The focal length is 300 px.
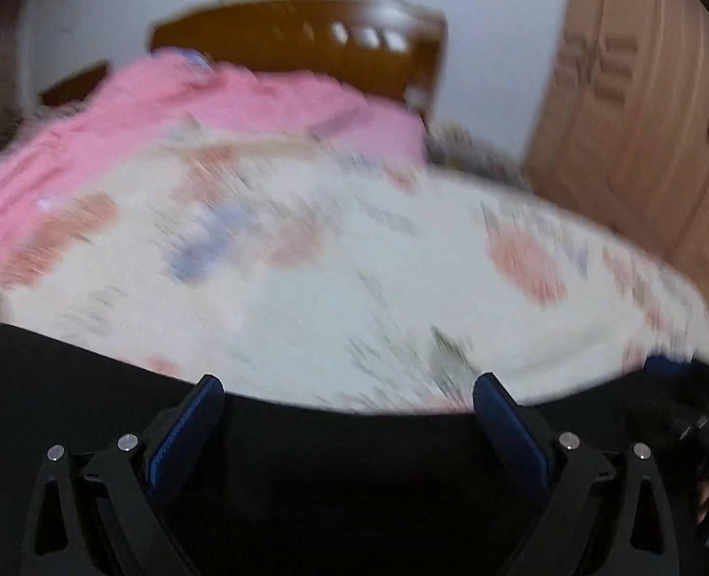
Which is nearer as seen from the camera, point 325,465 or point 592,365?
point 325,465

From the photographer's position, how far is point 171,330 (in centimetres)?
16.2

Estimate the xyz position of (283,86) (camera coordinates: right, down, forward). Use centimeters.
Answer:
(-27.7, -80.1, 99.1)

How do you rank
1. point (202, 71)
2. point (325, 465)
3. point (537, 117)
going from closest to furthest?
point (325, 465), point (202, 71), point (537, 117)

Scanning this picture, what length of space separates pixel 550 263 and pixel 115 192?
472 mm

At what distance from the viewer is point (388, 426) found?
13.6 cm

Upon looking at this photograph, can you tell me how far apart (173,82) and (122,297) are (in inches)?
44.64

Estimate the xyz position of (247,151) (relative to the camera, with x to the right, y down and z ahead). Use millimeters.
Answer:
(-146, -189, 368)

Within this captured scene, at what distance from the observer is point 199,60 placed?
1.068 m

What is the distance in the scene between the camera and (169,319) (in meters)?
0.167

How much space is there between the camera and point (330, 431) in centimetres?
13.0

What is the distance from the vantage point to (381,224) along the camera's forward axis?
0.264 meters

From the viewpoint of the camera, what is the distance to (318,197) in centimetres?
28.8

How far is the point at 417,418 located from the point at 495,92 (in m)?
1.745

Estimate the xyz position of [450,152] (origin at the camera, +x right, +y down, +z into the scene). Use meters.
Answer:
(0.422, -0.597, 1.190)

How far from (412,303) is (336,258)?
66 millimetres

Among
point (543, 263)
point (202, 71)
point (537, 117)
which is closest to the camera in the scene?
point (543, 263)

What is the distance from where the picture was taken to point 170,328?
16.3 cm

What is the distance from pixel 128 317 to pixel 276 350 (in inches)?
4.24

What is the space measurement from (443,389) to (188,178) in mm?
335

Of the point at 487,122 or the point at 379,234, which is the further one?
the point at 487,122

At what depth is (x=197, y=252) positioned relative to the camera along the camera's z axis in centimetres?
22.0

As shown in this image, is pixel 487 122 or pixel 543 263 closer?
pixel 543 263
